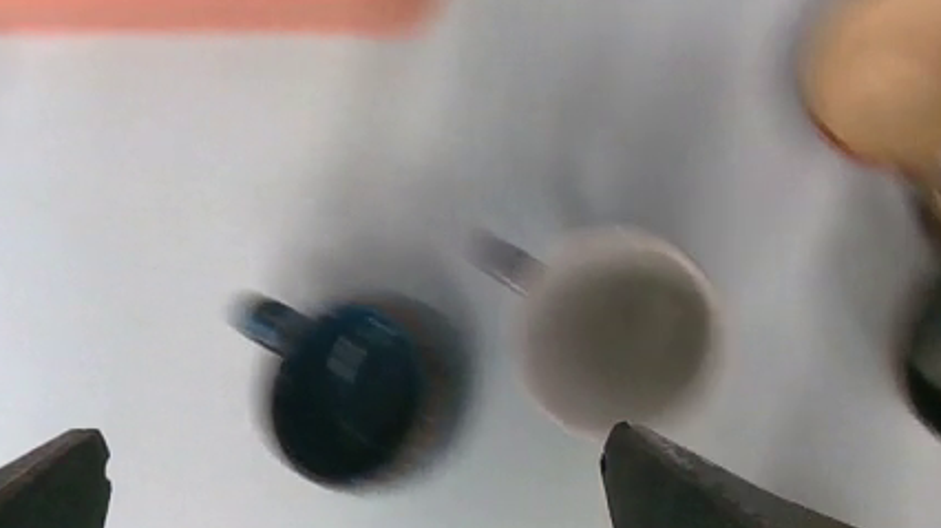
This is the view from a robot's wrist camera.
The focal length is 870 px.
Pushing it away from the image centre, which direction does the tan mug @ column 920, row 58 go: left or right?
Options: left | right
right
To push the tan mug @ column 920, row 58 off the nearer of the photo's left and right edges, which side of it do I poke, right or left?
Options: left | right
left
